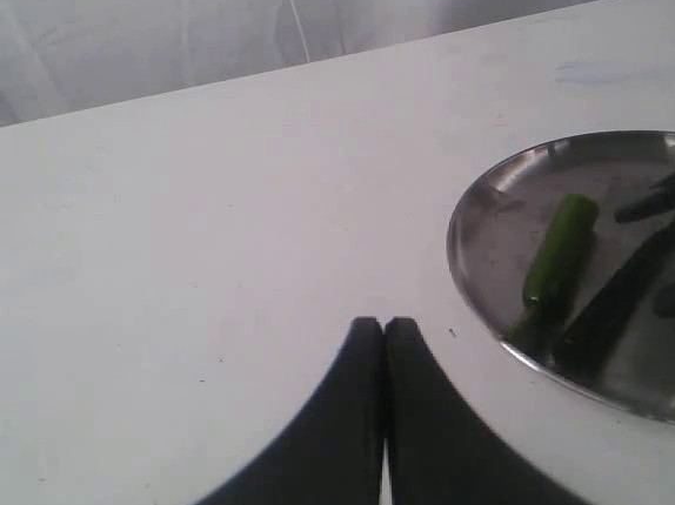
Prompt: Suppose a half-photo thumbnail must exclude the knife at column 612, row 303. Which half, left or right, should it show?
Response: left

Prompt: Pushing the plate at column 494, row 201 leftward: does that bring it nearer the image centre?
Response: yes

